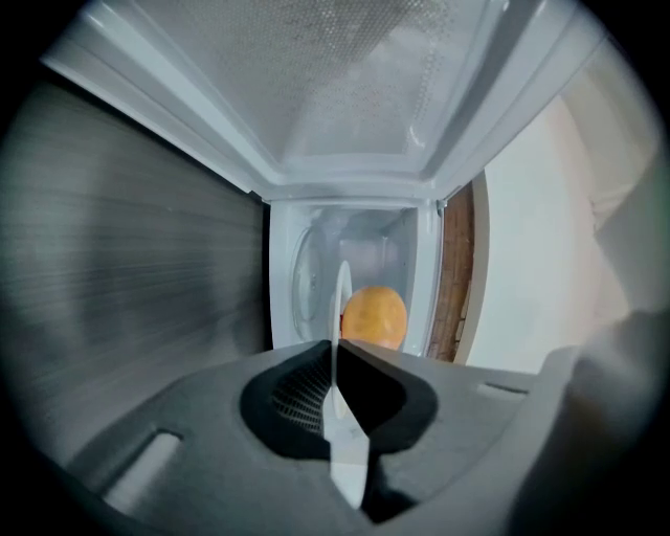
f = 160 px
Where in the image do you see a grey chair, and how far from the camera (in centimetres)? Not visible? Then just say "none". none
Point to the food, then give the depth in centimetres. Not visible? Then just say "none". (373, 318), 12.6 centimeters
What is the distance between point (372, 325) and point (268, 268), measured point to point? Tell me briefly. approx 19.2 centimeters
